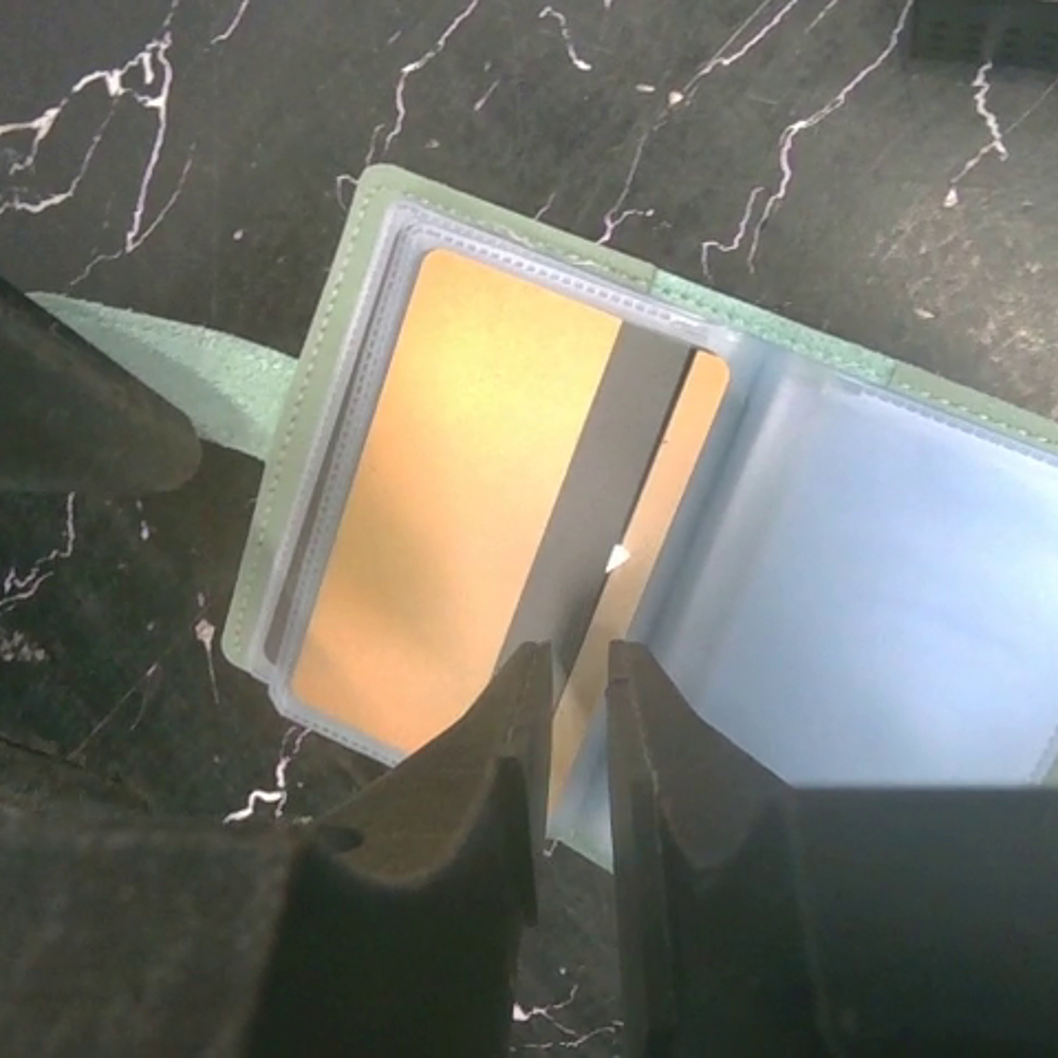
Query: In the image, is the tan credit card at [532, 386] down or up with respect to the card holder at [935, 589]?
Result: up
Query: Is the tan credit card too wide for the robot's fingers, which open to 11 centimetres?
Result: nope
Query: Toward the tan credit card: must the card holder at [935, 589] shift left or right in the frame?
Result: left
